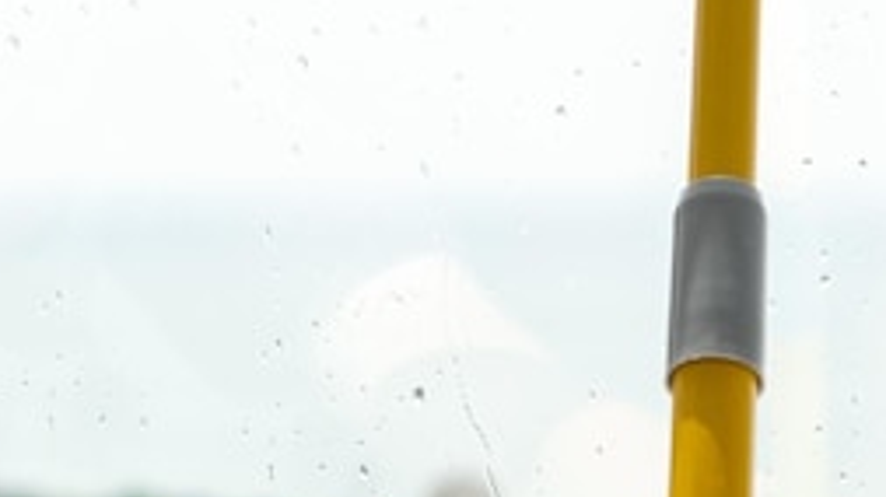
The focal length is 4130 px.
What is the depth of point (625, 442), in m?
1.161
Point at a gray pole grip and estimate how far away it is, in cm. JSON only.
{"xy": [719, 278], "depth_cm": 97.2}
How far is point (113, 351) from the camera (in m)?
1.191
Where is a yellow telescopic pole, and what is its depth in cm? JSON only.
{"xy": [719, 383], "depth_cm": 96.4}
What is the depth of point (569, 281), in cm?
117.1
